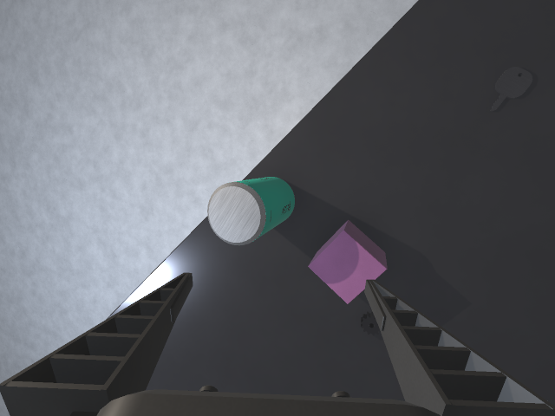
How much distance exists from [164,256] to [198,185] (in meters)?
0.386

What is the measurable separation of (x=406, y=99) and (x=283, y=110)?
0.756m

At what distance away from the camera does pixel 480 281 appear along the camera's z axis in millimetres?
340

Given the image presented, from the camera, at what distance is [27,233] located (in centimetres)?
158.5

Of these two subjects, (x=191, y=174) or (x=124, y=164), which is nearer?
(x=191, y=174)

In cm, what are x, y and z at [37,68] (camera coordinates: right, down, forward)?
(-115.1, -66.8, 138.2)

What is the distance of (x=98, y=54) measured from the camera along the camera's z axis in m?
1.260

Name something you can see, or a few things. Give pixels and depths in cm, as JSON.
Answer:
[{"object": "block", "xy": [349, 262], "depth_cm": 32.3}, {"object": "can", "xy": [249, 209], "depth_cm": 28.5}]

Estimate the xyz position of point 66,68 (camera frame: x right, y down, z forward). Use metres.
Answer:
(-0.973, -0.645, 1.327)

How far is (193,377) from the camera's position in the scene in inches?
19.70

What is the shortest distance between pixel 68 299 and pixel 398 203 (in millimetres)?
1833

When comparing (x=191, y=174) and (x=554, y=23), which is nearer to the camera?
(x=554, y=23)

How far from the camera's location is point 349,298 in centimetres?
32.9

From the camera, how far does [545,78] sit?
0.965 ft

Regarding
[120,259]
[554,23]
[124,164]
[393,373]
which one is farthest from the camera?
[120,259]

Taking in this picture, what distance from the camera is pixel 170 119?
1196mm

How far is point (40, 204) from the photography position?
59.79 inches

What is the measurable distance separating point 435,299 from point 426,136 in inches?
7.87
